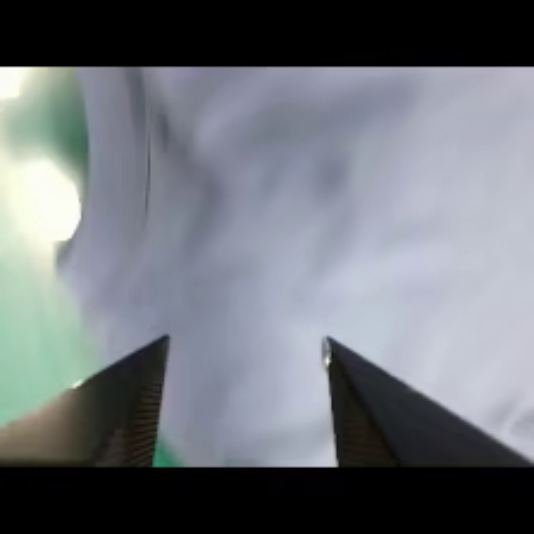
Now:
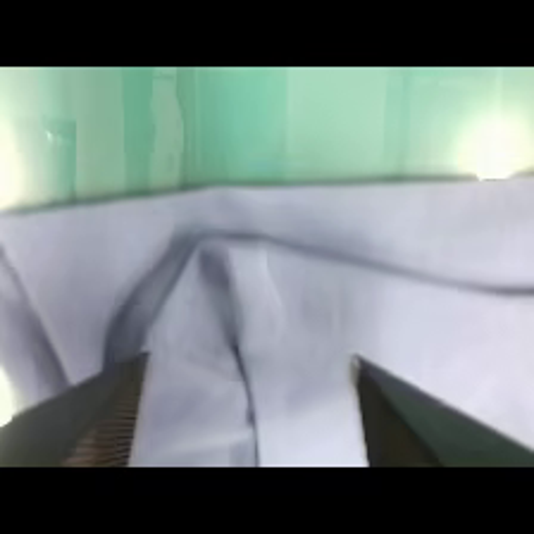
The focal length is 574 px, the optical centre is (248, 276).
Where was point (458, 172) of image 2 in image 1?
out of view
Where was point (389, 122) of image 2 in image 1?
out of view
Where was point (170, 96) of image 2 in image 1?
out of view
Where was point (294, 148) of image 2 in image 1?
out of view
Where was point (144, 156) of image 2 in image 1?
out of view
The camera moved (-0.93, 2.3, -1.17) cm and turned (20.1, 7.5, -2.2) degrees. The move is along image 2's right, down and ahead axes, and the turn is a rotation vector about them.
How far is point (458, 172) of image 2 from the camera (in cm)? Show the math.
In image 1: out of view, so can't triangulate
Estimated depth ≈ 29.5 cm
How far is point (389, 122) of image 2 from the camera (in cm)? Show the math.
In image 1: out of view, so can't triangulate
Estimated depth ≈ 27.8 cm
